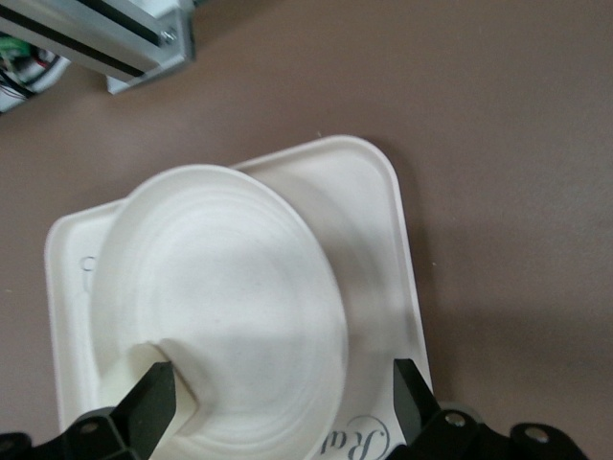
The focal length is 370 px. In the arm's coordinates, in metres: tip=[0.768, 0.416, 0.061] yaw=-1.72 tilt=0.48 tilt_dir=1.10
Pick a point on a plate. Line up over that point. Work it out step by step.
Plate: at (229, 277)
Where the gripper would land: (327, 340)
Offset right in the image ≈ -0.064 m
Offset up in the image ≈ 0.034 m
Image right, in the arm's axes = (cos(yaw), sin(yaw)) = (cos(-1.72), sin(-1.72)) = (-0.149, -0.989)
Image up, in the arm's axes = (-sin(yaw), cos(yaw)) = (0.989, -0.149)
Move = offset right × image right + offset up × image up = -0.064 × (-0.149, -0.989) + 0.034 × (0.989, -0.149) = (0.043, 0.058) m
Goal = tip + move = (0.768, 0.416) + (0.043, 0.058) = (0.811, 0.474) m
Length of the move = √(0.043² + 0.058²) = 0.072 m
Already lined up (within 0.02 m)? 0.072 ≥ 0.02, so no
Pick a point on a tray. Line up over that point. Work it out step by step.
Tray: at (383, 220)
Where the gripper would land: (327, 340)
Offset right in the image ≈ 0.033 m
Offset up in the image ≈ 0.066 m
Image right, in the arm's axes = (cos(yaw), sin(yaw)) = (cos(-1.72), sin(-1.72)) = (-0.149, -0.989)
Image up, in the arm's axes = (-sin(yaw), cos(yaw)) = (0.989, -0.149)
Move = offset right × image right + offset up × image up = 0.033 × (-0.149, -0.989) + 0.066 × (0.989, -0.149) = (0.060, -0.042) m
Goal = tip + move = (0.768, 0.416) + (0.060, -0.042) = (0.828, 0.374) m
Length of the move = √(0.060² + (-0.042)²) = 0.073 m
Already lined up (within 0.02 m)? 0.073 ≥ 0.02, so no
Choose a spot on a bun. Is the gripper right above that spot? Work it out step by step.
Bun: at (134, 369)
Where the gripper would land: (327, 340)
Offset right in the image ≈ -0.116 m
Offset up in the image ≈ -0.021 m
Image right, in the arm's axes = (cos(yaw), sin(yaw)) = (cos(-1.72), sin(-1.72)) = (-0.149, -0.989)
Image up, in the arm's axes = (-sin(yaw), cos(yaw)) = (0.989, -0.149)
Move = offset right × image right + offset up × image up = -0.116 × (-0.149, -0.989) + (-0.021) × (0.989, -0.149) = (-0.003, 0.118) m
Goal = tip + move = (0.768, 0.416) + (-0.003, 0.118) = (0.765, 0.534) m
Length of the move = √((-0.003)² + 0.118²) = 0.118 m
Lined up (within 0.02 m)? 0.118 ≥ 0.02, so no
